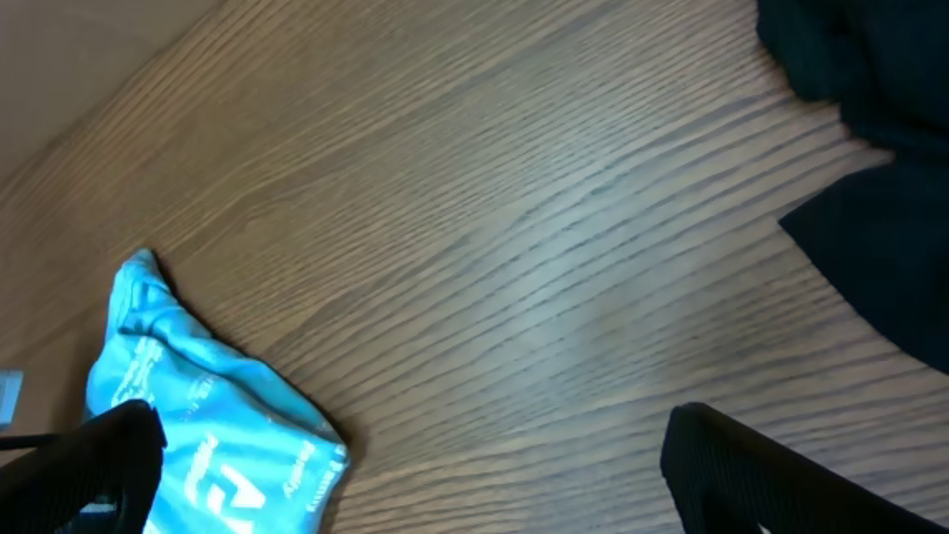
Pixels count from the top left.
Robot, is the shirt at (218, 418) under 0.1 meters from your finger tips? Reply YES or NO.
NO

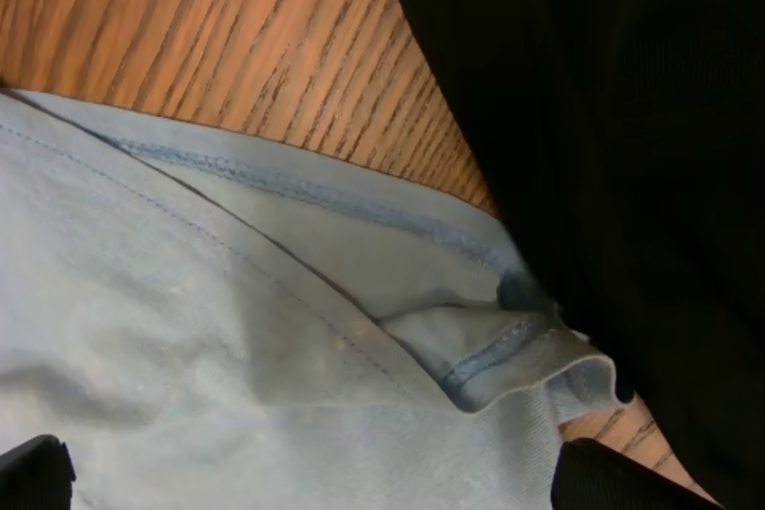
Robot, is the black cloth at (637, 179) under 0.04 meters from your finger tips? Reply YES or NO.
NO

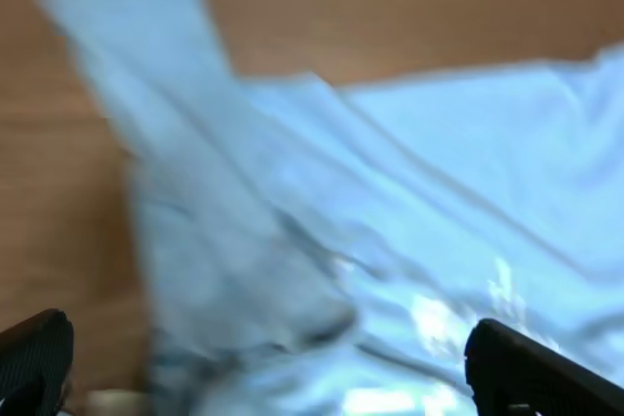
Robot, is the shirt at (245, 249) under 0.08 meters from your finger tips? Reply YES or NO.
NO

